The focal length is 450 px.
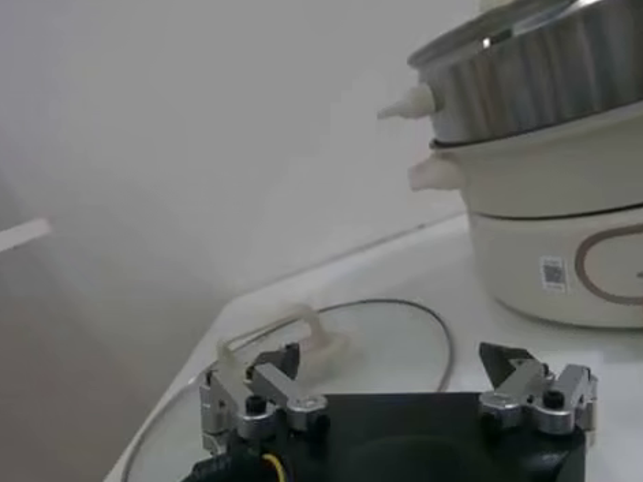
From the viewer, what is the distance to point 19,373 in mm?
856

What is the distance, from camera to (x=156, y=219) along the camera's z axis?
75.0 centimetres

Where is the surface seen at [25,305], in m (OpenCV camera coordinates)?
(-0.505, 0.110, 0.815)

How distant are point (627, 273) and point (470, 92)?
14.7 cm

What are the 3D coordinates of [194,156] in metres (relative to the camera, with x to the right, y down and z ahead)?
(-0.193, -0.130, 0.716)

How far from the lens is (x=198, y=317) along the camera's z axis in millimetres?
795

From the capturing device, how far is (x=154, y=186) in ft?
2.411

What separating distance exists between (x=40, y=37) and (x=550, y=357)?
776 millimetres

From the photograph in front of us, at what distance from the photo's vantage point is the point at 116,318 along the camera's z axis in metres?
0.809

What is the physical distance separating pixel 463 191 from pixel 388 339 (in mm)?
152

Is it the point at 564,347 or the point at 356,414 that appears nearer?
the point at 356,414

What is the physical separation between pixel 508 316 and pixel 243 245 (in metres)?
0.483

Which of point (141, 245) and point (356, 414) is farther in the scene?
point (141, 245)

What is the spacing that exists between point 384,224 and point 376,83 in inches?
8.43

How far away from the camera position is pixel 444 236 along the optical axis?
62.6 cm

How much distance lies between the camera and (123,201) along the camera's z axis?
0.747 meters

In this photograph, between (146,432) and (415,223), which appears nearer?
(146,432)

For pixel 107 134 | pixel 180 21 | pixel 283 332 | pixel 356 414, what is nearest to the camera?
pixel 356 414

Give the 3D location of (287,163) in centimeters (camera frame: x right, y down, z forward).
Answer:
(-5.1, -12.0, 70.7)

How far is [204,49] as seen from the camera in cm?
67.1

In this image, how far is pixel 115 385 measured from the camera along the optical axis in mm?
850

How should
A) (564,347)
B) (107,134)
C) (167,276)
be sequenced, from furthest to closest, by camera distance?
(167,276) → (107,134) → (564,347)

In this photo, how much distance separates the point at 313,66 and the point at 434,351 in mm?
471
